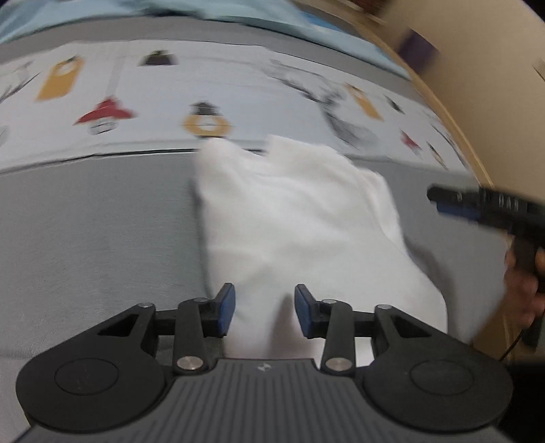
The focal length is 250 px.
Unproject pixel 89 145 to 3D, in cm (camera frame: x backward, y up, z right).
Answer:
(-18.7, 7.9, -16.9)

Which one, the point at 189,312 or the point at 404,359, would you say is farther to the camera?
the point at 189,312

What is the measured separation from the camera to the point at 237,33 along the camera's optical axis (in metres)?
0.40

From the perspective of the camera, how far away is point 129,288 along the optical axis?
15.4 centimetres

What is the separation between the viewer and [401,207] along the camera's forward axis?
317 mm

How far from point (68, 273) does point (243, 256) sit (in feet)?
0.43

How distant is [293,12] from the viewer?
0.50 metres

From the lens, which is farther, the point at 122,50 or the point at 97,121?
the point at 122,50

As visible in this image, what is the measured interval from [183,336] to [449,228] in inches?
17.60

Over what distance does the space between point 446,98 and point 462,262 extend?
47.96 inches

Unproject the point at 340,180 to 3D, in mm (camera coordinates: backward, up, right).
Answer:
(-201, 40, 61)

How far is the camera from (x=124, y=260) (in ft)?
0.53

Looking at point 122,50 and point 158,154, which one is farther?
point 122,50

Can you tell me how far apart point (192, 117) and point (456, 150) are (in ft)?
2.59

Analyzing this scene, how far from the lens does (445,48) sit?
87.6cm

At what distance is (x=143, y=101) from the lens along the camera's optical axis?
0.772 feet

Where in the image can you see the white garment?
(299, 232)

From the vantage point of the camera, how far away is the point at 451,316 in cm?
26.6
